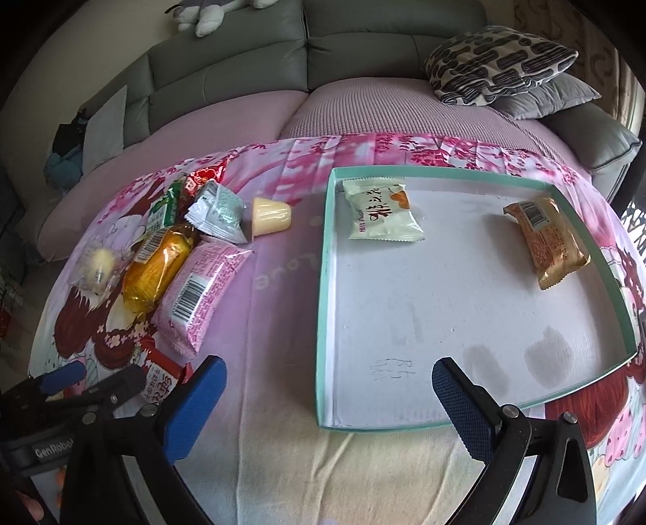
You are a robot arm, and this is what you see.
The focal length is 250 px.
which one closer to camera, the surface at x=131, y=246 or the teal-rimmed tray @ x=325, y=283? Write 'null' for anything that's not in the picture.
teal-rimmed tray @ x=325, y=283
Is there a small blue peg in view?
no
